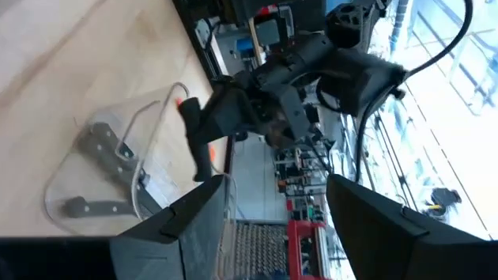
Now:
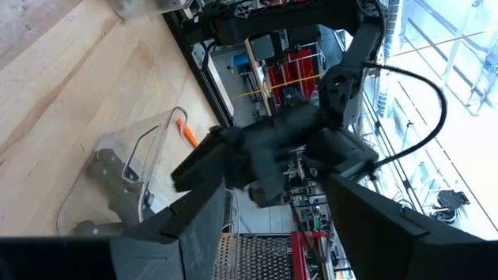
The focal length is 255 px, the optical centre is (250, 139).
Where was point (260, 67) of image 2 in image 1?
[264, 53]
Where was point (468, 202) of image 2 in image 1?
[460, 200]
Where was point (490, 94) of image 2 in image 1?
[493, 94]
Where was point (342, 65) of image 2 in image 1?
moved
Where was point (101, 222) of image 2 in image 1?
[93, 200]
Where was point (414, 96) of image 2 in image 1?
[416, 94]
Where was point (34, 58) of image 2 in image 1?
[22, 18]
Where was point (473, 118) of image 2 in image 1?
[474, 117]
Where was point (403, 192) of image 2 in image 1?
[398, 187]
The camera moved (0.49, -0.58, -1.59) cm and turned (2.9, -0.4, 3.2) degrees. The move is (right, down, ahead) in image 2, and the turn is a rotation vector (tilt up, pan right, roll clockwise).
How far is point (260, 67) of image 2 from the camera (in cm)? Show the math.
In image 1: (264, 53)
Lens distortion: small
With the camera's turn undone = (264, 53) rotated by (-2.9, 0.4, -3.2) degrees = (261, 66)
Shift in x = 261 − 260 = 1 px, too small to triangulate
Depth by eye ≈ 254.6 cm
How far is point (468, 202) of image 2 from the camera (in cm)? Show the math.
In image 1: (460, 200)
Lens distortion: small
With the camera's turn undone = (460, 200) rotated by (-2.9, 0.4, -3.2) degrees = (469, 202)
Shift in x = 469 − 468 = 1 px, too small to triangulate
Depth by eye ≈ 339.5 cm
